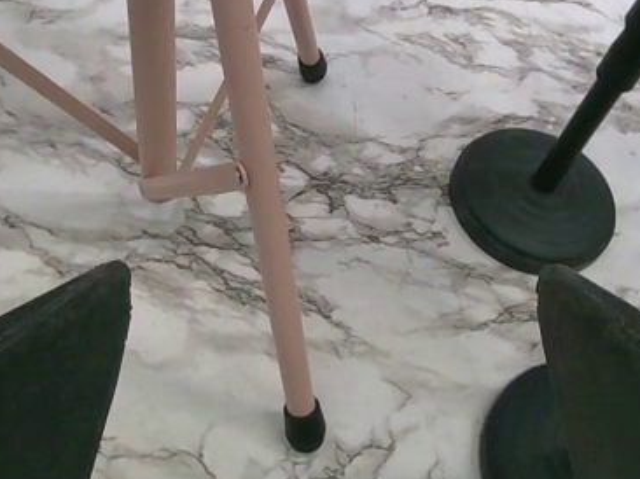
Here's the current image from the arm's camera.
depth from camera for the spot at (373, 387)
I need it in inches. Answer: The camera is 14.4 inches from the spot at (373, 387).
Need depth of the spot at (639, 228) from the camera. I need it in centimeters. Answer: 45.5 centimeters.
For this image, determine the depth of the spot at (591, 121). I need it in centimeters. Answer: I'd say 37.4 centimeters.
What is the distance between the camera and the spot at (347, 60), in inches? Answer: The spot at (347, 60) sits about 19.6 inches away.
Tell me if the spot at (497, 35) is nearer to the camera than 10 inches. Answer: No
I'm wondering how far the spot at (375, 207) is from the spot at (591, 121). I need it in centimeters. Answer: Straight line: 13.9 centimeters.
